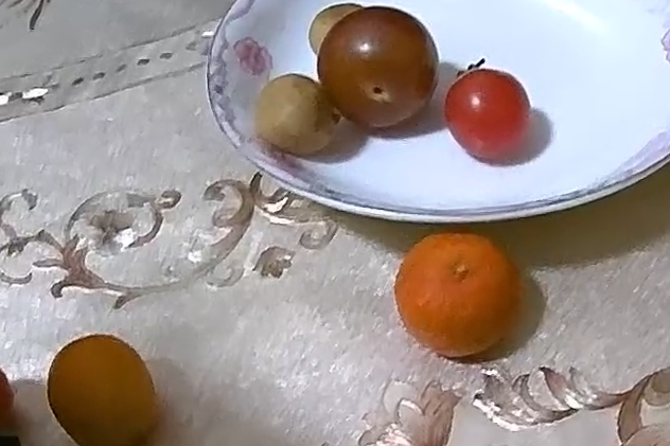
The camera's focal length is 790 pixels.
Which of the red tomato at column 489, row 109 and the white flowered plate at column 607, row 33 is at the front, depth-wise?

the red tomato

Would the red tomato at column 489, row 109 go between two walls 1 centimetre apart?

no

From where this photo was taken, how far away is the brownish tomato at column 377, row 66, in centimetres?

24.4 centimetres

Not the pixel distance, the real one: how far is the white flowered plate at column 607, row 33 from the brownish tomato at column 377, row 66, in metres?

0.101 metres

